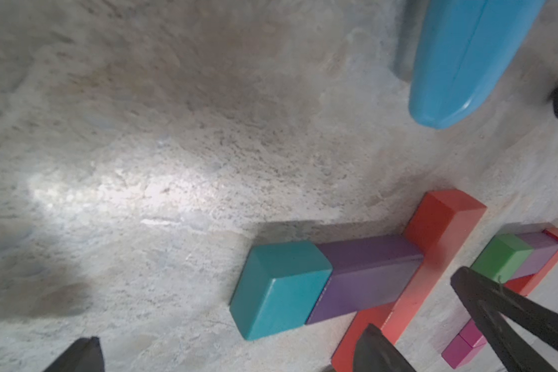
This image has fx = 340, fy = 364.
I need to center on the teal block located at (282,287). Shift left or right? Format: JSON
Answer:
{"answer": "right"}
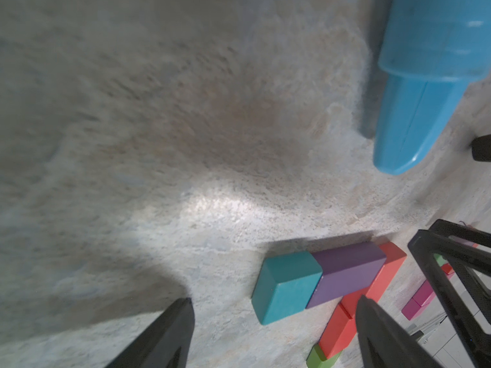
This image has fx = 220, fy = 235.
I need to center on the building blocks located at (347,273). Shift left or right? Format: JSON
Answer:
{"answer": "right"}
